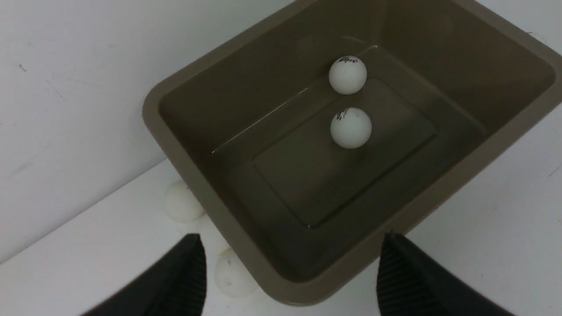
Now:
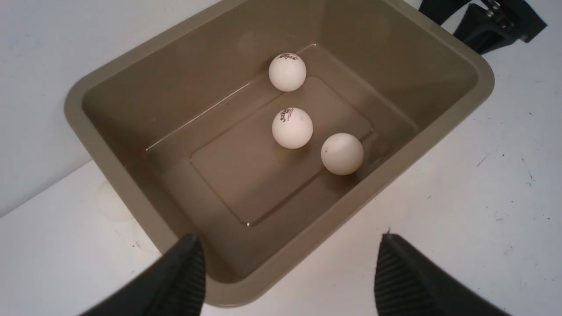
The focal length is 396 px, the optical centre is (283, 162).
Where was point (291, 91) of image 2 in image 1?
[351, 94]
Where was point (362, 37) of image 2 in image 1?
[425, 38]
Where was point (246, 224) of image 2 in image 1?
[308, 225]
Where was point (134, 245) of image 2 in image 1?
hidden
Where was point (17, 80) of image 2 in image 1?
[101, 87]
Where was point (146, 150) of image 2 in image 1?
[213, 152]
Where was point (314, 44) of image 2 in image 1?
[375, 45]
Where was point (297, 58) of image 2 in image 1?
[357, 60]
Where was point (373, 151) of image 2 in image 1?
[438, 154]
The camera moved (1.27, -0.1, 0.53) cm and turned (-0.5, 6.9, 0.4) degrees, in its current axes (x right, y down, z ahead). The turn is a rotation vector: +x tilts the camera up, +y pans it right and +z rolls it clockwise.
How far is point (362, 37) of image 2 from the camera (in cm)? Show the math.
In image 1: (425, 38)
Lens distortion: small
Corrected for the turn = (425, 38) rotated by (0.5, -6.9, -0.4) degrees = (373, 38)
Disparity in x = 373 − 362 = 11 px
Pixels from centre = 373 − 283 = 90 px
Depth = (focal length × move right − pixels from centre × move ahead) ÷ disparity = (396 × 1.27 − 90 × 0.53) ÷ 11 = (502.92 − 47.7) ÷ 11 = 455.22 ÷ 11 = 41.4 cm
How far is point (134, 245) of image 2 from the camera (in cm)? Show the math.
In image 1: hidden, so can't triangulate
Estimated depth ≈ 35.3 cm
